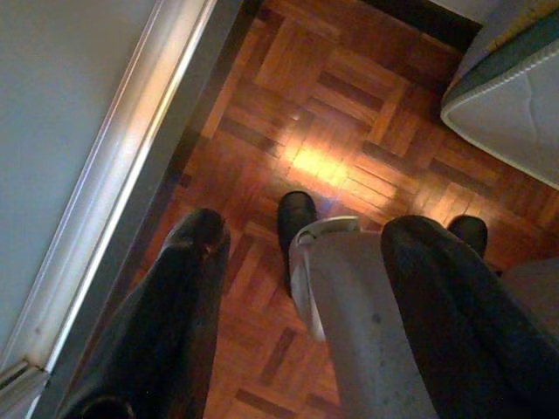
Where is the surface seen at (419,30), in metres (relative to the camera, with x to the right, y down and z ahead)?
(0.233, -0.307, 0.586)

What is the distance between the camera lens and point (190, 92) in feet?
1.608

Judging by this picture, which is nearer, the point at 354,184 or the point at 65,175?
the point at 65,175

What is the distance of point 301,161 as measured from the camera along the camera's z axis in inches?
24.12

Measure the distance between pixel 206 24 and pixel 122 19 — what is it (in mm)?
111

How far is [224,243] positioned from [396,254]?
0.149ft

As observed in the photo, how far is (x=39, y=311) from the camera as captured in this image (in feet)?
1.591

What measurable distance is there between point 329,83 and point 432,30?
18.8cm

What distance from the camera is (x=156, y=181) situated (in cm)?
51.0

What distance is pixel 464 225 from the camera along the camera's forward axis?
609 mm

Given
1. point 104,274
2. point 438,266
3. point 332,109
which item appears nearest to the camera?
point 438,266

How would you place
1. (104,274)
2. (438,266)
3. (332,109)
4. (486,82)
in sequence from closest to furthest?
(438,266) → (486,82) → (104,274) → (332,109)

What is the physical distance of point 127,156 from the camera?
1.543ft

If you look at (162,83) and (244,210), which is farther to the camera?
(244,210)

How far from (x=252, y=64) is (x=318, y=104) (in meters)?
0.130

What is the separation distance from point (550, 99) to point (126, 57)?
1.564ft

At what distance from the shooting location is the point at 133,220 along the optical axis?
0.509 meters

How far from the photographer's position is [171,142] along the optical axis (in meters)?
0.502

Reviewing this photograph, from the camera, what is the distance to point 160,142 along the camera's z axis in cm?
49.1

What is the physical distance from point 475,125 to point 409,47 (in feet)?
0.588

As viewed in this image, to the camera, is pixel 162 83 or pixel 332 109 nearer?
pixel 162 83

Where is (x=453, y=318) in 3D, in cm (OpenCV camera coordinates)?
(3.3, 2.0, 6.6)

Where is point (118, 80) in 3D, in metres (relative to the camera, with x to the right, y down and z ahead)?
(-0.202, -0.163, 0.433)
